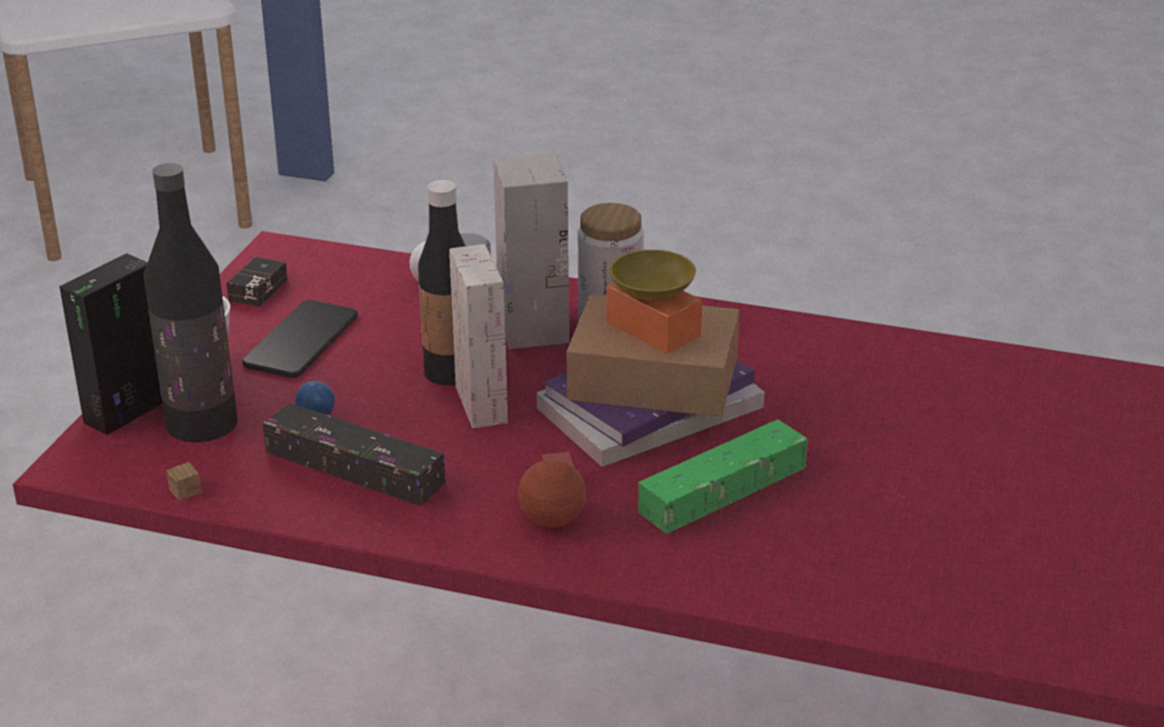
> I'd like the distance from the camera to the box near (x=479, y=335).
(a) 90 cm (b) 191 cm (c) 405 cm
(b) 191 cm
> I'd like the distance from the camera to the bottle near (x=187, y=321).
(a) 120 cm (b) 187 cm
(b) 187 cm
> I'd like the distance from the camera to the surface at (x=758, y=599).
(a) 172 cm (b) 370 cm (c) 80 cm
(a) 172 cm
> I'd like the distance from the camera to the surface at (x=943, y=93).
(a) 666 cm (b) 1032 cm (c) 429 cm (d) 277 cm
(c) 429 cm
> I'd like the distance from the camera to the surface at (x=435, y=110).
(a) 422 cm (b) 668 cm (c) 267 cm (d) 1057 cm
(a) 422 cm
